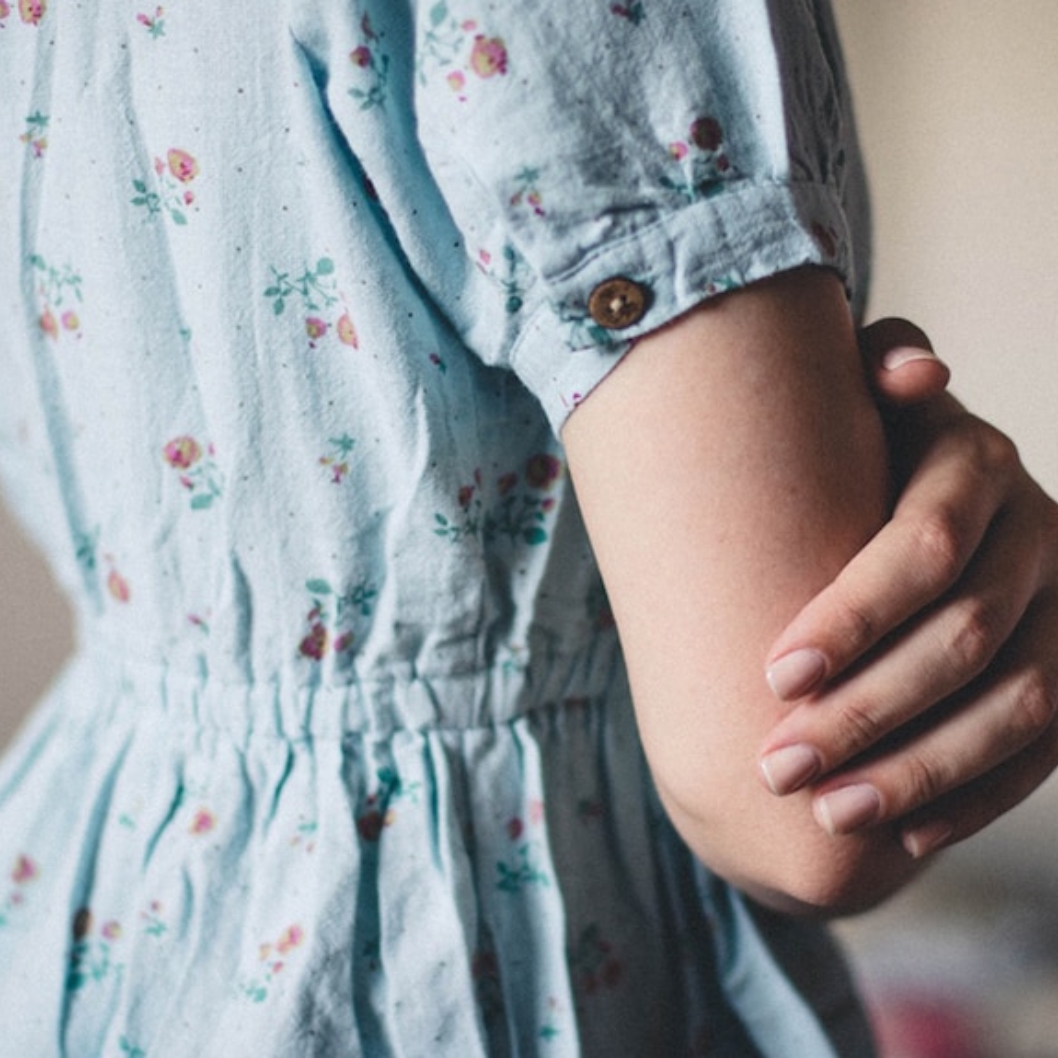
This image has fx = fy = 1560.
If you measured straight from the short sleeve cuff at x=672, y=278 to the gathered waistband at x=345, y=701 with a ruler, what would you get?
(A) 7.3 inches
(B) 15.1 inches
A
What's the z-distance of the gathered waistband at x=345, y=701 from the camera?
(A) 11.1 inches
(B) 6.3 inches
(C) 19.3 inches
C
